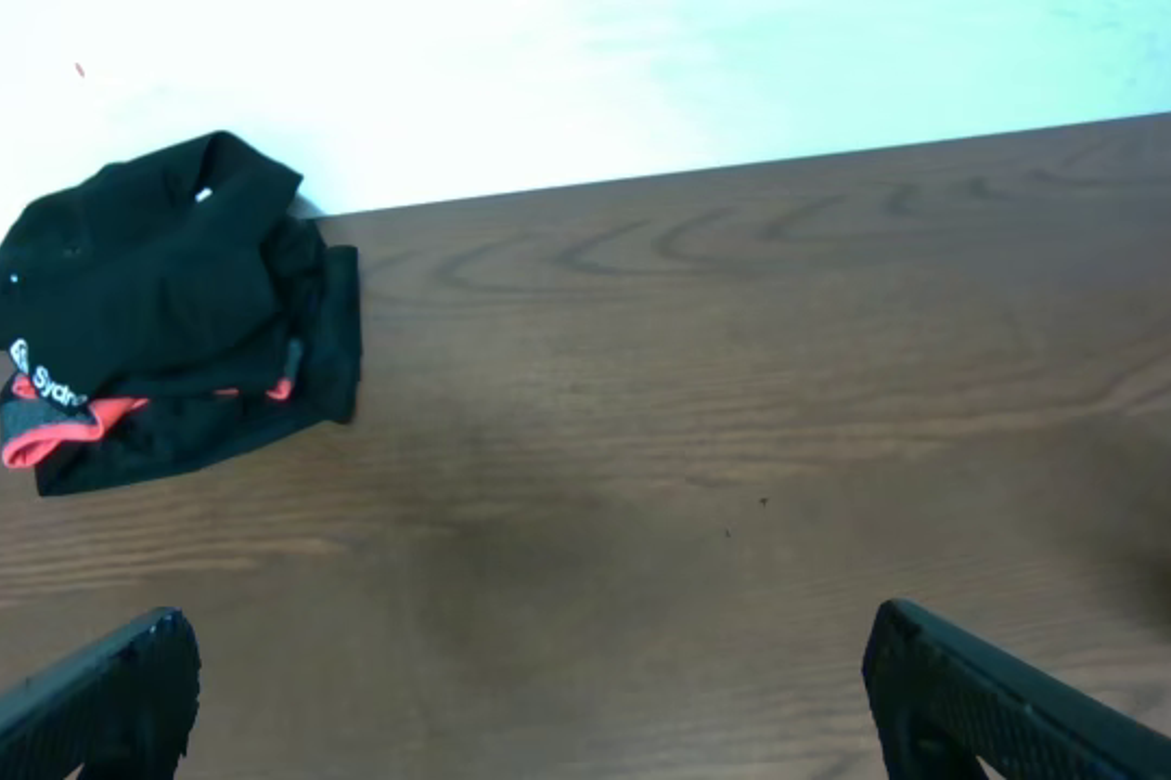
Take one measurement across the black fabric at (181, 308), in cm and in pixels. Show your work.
Physical span ≈ 27.2 cm
Endpoints: (13, 361), (356, 253)
Apparent span = √((356 − 13)² + (361 − 253)²) = 360 px
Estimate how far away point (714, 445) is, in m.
0.524
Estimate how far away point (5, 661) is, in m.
0.438
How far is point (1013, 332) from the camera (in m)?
0.584
